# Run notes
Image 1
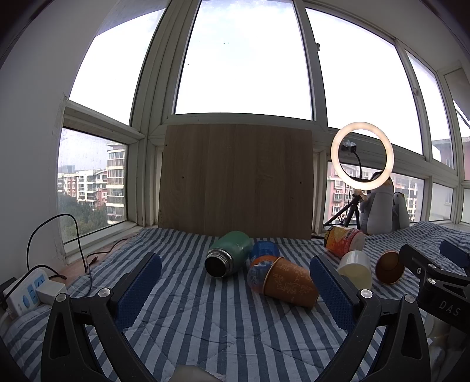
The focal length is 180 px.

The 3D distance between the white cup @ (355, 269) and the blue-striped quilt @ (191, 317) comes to 258 mm.
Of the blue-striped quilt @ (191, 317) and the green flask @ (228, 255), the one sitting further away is the green flask.
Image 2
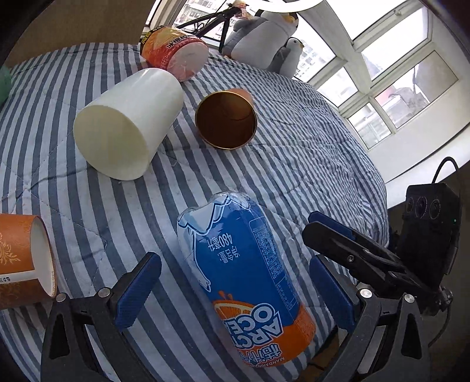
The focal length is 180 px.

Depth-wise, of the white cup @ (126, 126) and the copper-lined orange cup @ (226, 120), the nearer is the white cup.
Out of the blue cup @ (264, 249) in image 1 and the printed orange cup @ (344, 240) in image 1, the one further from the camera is the printed orange cup.
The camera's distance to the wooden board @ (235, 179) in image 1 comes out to 603 mm.
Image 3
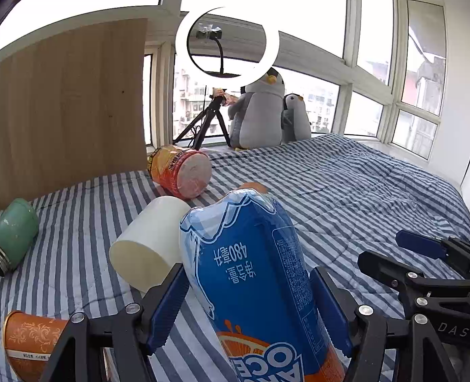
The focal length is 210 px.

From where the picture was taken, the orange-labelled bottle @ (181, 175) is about 318 mm away.
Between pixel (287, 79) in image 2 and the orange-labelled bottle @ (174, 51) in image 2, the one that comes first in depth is the orange-labelled bottle @ (174, 51) in image 2.
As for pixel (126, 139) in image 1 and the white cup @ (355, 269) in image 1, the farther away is pixel (126, 139) in image 1.
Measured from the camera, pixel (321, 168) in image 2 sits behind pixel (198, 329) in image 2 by 255 mm.
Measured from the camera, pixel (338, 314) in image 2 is 64 mm away.
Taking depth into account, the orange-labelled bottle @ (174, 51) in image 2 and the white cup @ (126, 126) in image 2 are 174 mm apart.
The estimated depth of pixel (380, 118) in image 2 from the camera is 1150 mm.
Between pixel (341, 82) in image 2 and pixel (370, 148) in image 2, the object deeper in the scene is pixel (370, 148) in image 2.
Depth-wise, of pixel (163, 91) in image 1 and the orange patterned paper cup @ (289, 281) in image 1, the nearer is the orange patterned paper cup @ (289, 281) in image 1.
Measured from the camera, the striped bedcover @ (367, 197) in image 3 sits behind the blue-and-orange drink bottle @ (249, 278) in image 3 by 325 mm.
